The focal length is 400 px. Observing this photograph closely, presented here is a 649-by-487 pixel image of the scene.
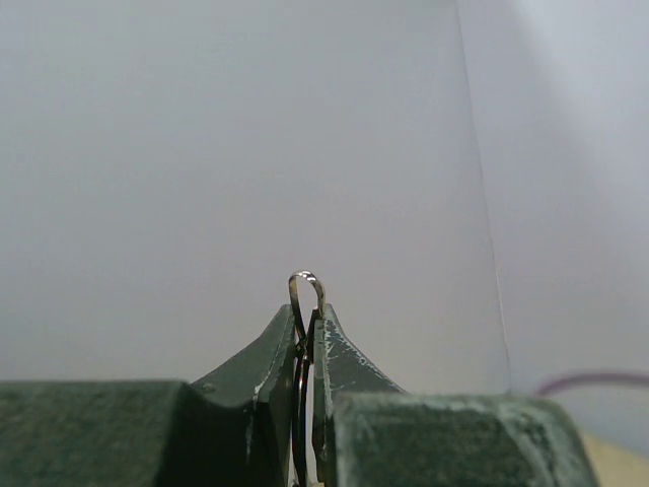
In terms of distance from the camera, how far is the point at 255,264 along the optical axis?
2.141ft

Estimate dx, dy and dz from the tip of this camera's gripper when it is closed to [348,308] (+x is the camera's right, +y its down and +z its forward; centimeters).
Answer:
(4.4, 9.3, 60.6)

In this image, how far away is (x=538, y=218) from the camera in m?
0.796

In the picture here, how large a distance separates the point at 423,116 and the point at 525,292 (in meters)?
0.446

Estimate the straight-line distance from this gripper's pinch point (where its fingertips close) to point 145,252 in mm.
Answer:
494

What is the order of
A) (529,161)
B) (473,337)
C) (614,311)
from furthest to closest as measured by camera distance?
(473,337) > (529,161) > (614,311)

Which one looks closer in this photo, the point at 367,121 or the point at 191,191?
the point at 191,191

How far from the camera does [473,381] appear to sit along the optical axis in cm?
90.9

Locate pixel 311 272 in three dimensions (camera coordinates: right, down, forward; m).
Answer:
(-0.032, 0.045, 0.707)

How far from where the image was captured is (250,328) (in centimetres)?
65.7

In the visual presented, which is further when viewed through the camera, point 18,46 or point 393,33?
point 393,33

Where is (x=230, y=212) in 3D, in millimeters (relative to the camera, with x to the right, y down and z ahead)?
(-155, -54, 619)

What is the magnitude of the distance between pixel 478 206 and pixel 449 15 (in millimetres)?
409

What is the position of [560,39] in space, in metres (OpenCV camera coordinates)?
(0.401, -0.361, 0.678)

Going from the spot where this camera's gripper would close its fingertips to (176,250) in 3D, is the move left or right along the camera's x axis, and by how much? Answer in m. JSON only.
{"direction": "left", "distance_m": 0.220}

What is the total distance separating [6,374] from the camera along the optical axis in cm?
50.6

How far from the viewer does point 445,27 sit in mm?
817

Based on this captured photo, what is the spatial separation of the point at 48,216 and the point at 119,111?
16.9 centimetres

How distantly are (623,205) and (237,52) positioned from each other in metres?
0.676

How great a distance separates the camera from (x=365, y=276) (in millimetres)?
766

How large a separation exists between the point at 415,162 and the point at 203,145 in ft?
1.377

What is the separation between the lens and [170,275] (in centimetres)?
58.6

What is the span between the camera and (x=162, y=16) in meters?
0.552

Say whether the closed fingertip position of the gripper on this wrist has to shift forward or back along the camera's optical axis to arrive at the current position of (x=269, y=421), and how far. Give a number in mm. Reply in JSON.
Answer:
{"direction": "back", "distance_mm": 89}

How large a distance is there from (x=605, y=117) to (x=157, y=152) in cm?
71.1

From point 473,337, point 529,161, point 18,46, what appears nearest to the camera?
point 18,46

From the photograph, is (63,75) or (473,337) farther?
(473,337)
